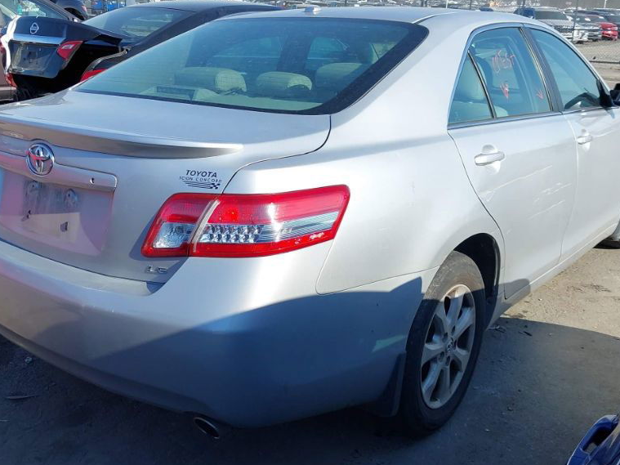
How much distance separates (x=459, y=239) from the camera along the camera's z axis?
2.80m

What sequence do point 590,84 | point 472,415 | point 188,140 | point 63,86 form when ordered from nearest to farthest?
point 188,140
point 472,415
point 590,84
point 63,86

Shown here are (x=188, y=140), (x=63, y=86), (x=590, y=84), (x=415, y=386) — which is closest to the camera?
(x=188, y=140)

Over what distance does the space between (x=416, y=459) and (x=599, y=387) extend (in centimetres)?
118

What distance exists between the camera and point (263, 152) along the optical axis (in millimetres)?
2249

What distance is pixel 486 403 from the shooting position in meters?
3.33

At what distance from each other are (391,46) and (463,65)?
346mm

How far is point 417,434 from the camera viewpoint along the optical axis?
9.49 ft

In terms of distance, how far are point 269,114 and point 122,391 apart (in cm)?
109

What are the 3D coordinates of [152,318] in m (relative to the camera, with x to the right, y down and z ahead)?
(-0.47, 0.26, 2.16)

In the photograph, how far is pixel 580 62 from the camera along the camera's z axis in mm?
4437

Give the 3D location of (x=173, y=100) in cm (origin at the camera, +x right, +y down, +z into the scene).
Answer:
(-55, -53, 286)

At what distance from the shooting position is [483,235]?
10.1 ft

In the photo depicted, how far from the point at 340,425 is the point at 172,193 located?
1.39 meters

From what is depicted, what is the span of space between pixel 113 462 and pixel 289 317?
1.07m

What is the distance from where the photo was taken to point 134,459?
2767mm

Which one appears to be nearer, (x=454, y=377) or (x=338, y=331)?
(x=338, y=331)

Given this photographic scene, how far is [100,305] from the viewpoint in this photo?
2.24 meters

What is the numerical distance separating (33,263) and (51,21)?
4.25 metres

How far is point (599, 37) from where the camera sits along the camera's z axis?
105 ft

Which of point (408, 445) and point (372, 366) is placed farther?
point (408, 445)

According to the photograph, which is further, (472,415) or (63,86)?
(63,86)

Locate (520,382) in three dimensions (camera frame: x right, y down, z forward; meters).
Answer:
(1.00, 0.71, 3.54)
